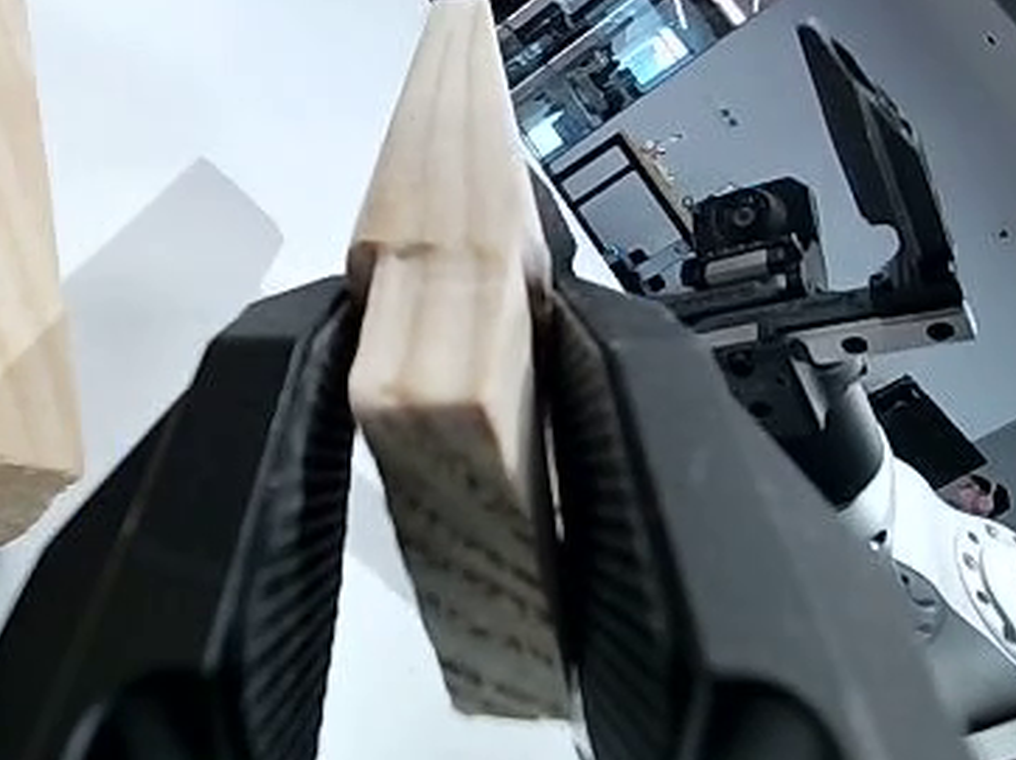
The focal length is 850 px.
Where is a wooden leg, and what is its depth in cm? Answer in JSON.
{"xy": [447, 253], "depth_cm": 8.9}
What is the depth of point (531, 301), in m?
0.089
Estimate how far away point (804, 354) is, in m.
0.238
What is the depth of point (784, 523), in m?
0.059
